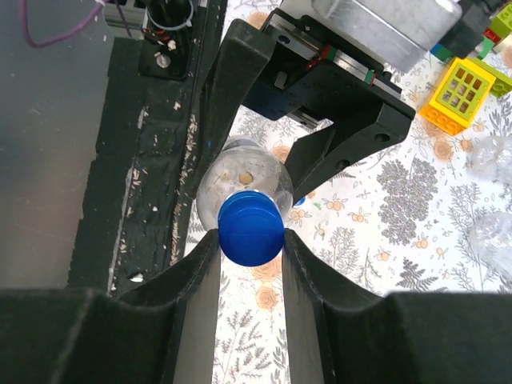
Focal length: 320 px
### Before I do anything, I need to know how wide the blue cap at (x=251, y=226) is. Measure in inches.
approximately 1.1 in

